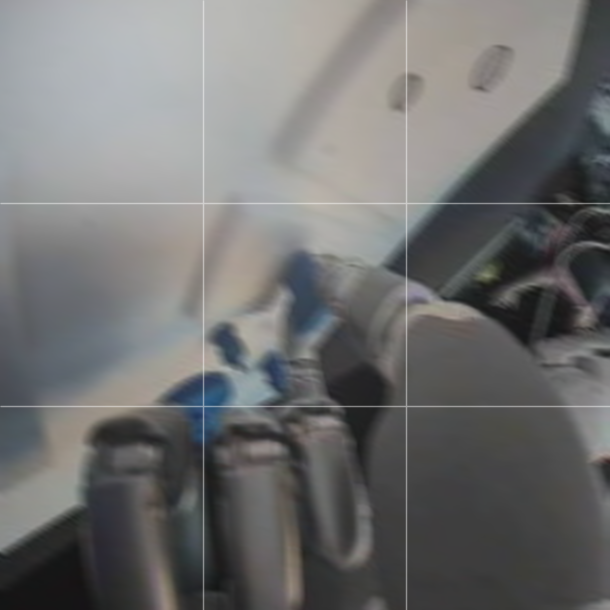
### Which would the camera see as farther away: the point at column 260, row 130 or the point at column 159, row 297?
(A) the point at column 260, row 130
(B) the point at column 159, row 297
(B) the point at column 159, row 297

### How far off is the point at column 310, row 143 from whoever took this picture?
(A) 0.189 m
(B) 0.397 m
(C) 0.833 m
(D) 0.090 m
(D) 0.090 m

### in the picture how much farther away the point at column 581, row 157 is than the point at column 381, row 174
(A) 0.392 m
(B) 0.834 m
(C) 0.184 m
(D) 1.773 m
(C) 0.184 m

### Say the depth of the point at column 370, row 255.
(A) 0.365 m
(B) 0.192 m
(B) 0.192 m

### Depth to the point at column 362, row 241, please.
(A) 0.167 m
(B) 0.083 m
(A) 0.167 m

